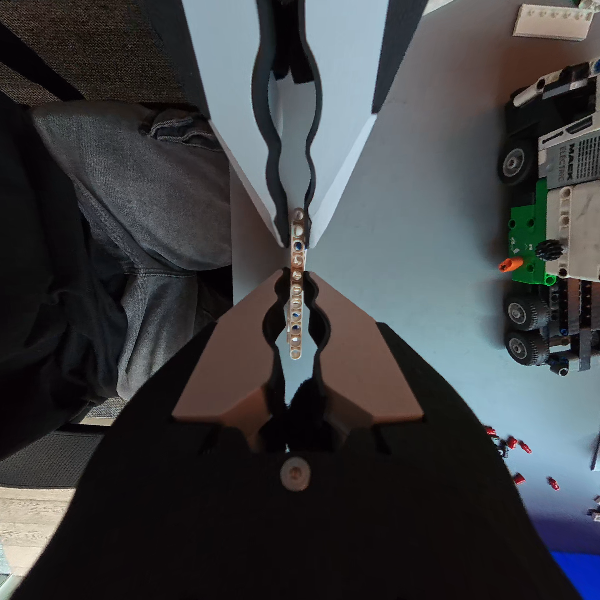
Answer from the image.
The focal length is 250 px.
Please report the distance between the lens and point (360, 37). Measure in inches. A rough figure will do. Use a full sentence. Point (360, 37) appears at a camera distance of 3 inches.
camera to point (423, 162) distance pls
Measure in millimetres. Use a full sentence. Point (423, 162) appears at a camera distance of 196 millimetres.
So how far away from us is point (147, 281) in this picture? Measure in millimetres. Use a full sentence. From the lens, point (147, 281) is about 349 millimetres away.
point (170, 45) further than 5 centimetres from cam Yes.
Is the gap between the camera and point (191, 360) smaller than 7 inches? Yes.
